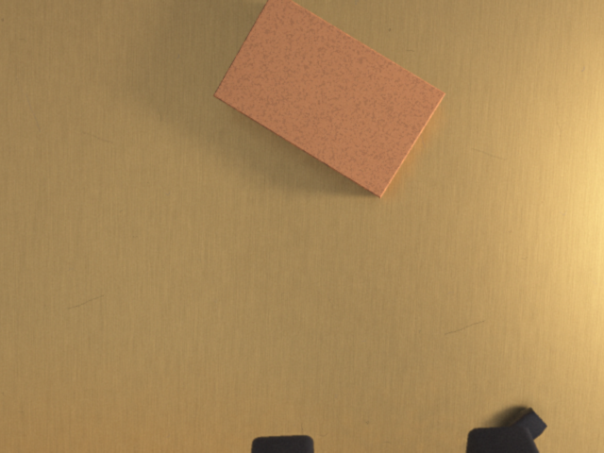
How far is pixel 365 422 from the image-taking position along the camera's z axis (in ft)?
1.180

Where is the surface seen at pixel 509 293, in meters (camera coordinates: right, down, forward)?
(0.130, 0.042, 0.343)

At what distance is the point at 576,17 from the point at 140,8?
0.880 feet

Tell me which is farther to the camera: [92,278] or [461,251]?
[92,278]

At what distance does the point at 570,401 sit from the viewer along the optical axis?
1.127 ft

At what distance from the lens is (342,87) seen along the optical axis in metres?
0.315

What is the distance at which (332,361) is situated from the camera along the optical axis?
359 millimetres

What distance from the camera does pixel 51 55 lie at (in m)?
0.365

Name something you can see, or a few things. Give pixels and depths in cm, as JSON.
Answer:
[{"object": "box", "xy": [328, 94], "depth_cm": 31.6}]

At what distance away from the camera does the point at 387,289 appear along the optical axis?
0.351 meters

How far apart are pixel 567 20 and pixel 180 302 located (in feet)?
0.976

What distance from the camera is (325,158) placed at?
319 mm

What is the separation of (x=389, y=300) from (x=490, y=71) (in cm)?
15.4

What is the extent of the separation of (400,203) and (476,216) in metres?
0.047

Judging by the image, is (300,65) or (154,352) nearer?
(300,65)

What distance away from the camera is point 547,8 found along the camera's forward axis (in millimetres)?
327

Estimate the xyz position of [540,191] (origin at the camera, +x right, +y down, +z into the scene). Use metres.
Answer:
(0.146, -0.022, 0.336)

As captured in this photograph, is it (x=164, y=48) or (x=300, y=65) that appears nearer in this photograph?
(x=300, y=65)
